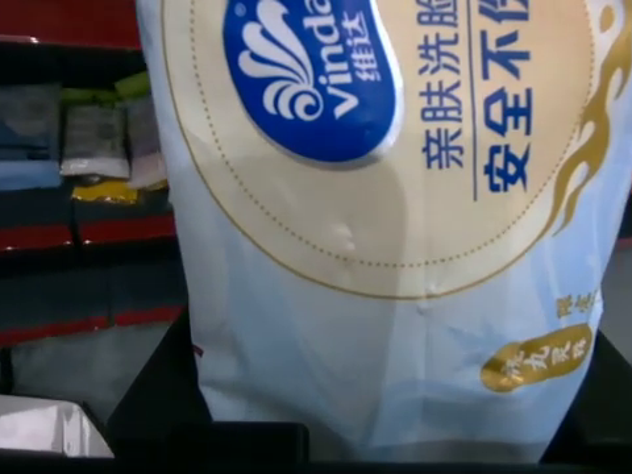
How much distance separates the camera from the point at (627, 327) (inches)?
69.2

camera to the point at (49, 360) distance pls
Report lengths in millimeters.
1082

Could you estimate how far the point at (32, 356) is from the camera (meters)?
1.077

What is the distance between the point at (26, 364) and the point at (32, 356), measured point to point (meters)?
0.020

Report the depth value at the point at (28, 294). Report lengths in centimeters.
103.0

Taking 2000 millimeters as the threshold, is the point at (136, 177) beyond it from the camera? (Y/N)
N.

